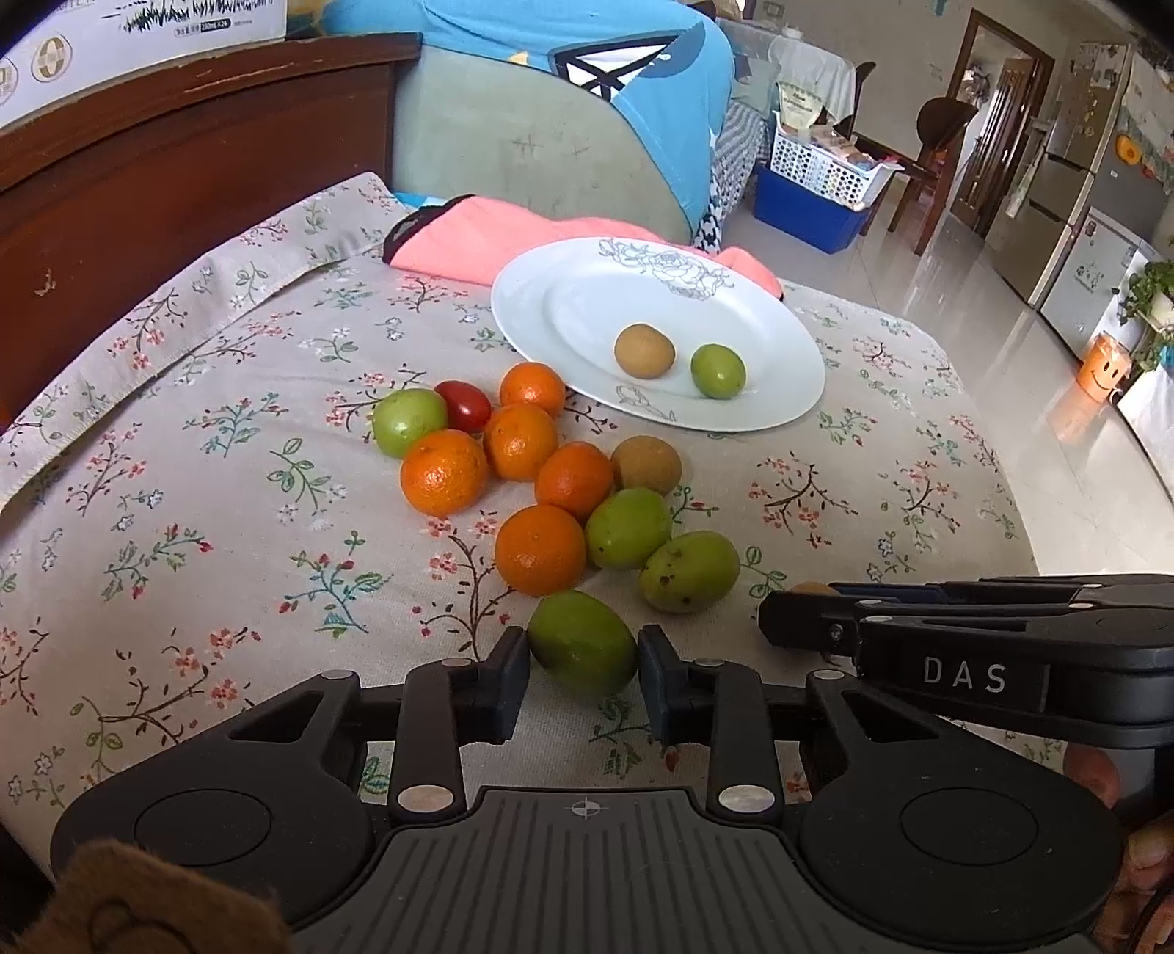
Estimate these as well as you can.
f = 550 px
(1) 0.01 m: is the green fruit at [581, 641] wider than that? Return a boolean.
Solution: true
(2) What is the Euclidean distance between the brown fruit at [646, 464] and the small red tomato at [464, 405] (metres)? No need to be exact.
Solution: approximately 0.08 m
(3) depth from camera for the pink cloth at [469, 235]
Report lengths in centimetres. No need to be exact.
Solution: approximately 35 cm
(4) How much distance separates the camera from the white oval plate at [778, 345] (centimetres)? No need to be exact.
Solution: approximately 33 cm
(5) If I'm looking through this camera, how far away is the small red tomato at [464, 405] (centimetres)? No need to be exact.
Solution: approximately 23 cm
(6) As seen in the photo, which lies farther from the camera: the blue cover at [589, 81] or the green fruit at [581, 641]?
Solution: the blue cover
